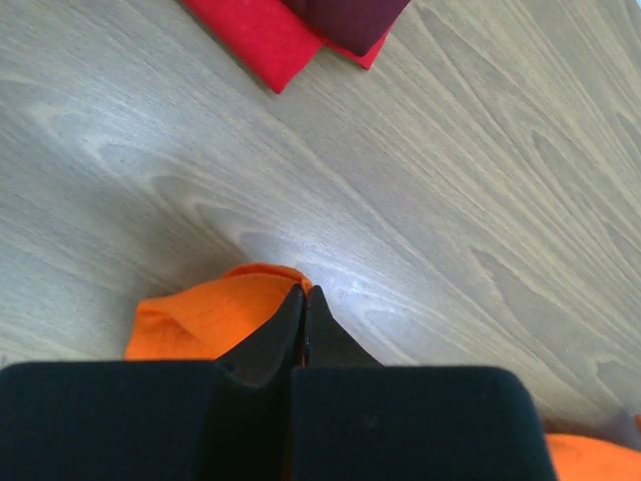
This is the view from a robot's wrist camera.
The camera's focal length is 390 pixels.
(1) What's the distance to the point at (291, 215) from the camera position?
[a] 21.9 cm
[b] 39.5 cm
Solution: [a]
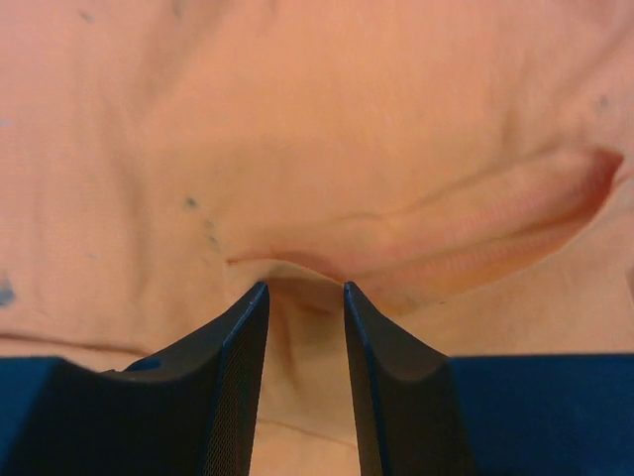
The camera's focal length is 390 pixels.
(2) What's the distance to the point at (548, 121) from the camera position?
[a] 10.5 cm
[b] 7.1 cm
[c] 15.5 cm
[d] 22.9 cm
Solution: [c]
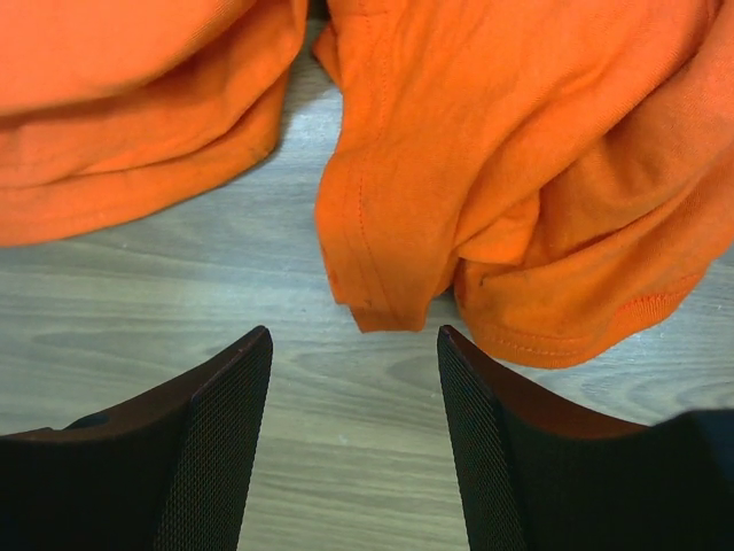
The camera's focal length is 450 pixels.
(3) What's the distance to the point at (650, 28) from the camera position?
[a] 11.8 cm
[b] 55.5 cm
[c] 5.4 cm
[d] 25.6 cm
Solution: [a]
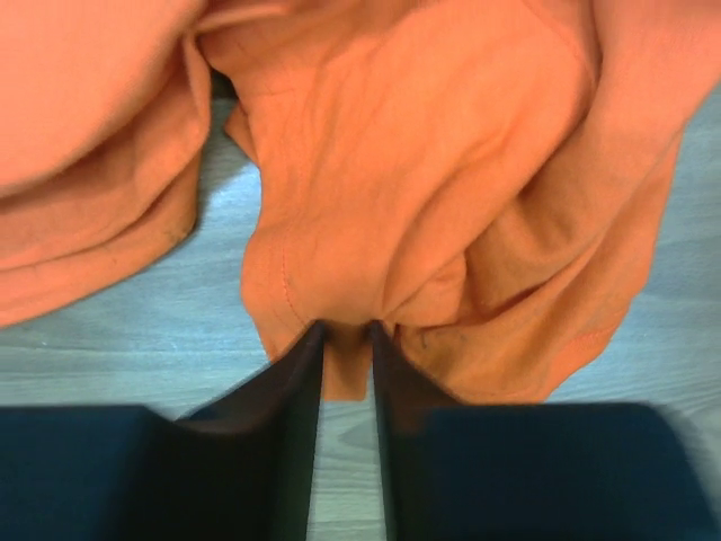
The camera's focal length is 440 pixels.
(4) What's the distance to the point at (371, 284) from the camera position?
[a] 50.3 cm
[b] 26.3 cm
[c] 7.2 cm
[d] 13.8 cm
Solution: [d]
